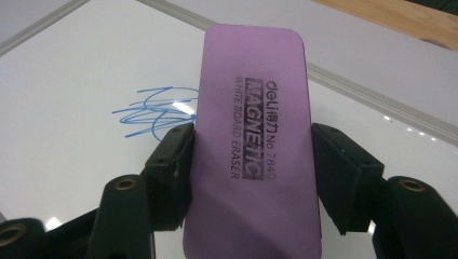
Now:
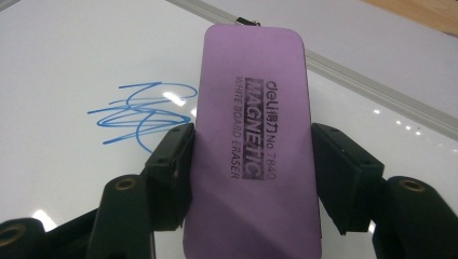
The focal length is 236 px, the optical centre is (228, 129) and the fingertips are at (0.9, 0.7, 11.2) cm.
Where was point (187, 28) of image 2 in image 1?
[192, 41]
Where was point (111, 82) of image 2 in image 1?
[130, 87]
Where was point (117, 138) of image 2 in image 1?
[137, 132]
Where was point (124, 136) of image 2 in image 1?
[143, 131]
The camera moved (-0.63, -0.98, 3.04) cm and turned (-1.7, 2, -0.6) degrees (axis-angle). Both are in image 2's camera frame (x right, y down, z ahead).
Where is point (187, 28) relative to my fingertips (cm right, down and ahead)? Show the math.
Same point in image 1: (192, 41)
Lens distortion: small
With the camera's turn undone = (192, 41) rotated by (1.7, -2, 0.6) degrees = (184, 32)
Shift in y = 32 - 28 = 4 px, too small to triangulate
Depth ≈ 20.8 cm
Right of the camera = (x - centre x) · depth / focal length = (187 - 228) · 20.8 / 236 = -3.6 cm
Down from the camera = (y - centre y) · depth / focal length = (28 - 129) · 20.8 / 236 = -8.9 cm
From the fingertips = (right, down, depth) - fingertips = (-3.6, -8.9, 20.8) - (0.9, 0.7, 11.2) = (-4.5, -9.6, 9.6) cm
Between the fingers? no
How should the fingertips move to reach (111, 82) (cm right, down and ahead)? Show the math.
Same point in image 1: (130, 87)
Lens distortion: small
With the camera's turn undone = (130, 87) rotated by (1.7, -2, 0.6) degrees = (120, 78)
Shift in x = 120 - 111 = 9 px, too small to triangulate
Depth ≈ 18.3 cm
Right of the camera = (x - centre x) · depth / focal length = (111 - 228) · 18.3 / 236 = -9.1 cm
Down from the camera = (y - centre y) · depth / focal length = (82 - 129) · 18.3 / 236 = -3.6 cm
From the fingertips = (right, down, depth) - fingertips = (-9.1, -3.6, 18.3) - (0.9, 0.7, 11.2) = (-10.0, -4.3, 7.1) cm
Between the fingers? no
